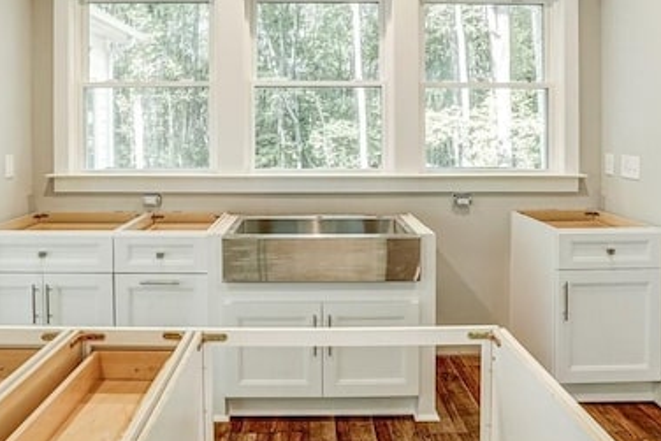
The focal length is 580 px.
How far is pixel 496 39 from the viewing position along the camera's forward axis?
3384mm

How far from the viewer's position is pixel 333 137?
3.38 meters

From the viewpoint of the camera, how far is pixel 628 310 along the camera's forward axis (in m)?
2.85

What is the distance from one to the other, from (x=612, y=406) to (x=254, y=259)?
6.11ft

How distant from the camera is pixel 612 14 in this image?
124 inches

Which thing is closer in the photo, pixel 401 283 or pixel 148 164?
pixel 401 283

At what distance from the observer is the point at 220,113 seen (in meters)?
3.21

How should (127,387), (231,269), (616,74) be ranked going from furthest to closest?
(616,74) → (231,269) → (127,387)

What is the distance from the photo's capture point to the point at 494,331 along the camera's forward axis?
63.4 inches

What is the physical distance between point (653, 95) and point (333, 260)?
176 centimetres

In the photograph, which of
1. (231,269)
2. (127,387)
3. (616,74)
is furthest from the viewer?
(616,74)

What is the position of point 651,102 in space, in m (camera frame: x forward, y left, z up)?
(2.85, -1.56, 0.58)

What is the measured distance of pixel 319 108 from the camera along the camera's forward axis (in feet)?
11.0

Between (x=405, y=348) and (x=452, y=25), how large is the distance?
1.88 m

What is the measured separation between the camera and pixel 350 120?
3378 millimetres

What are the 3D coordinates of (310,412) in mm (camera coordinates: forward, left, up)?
(2736, 97, -866)

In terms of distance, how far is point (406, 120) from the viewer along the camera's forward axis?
329cm

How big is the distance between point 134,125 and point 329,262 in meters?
1.56

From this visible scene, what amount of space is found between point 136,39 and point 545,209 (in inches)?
101

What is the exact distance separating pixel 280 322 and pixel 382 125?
135 cm

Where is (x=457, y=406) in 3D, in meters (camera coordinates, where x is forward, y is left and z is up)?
(2.87, -0.60, -0.87)

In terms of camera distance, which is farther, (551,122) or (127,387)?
(551,122)

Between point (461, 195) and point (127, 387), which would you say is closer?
point (127, 387)
